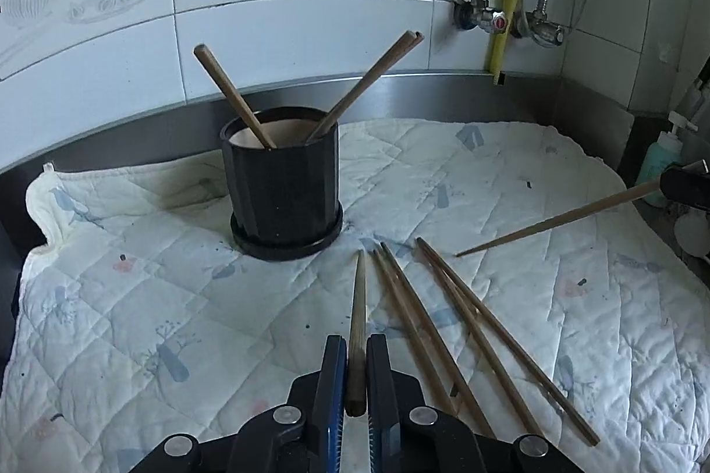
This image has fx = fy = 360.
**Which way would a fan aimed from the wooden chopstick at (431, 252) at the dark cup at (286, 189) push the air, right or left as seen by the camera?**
left

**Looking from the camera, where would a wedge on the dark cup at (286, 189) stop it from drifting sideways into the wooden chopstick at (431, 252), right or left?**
right

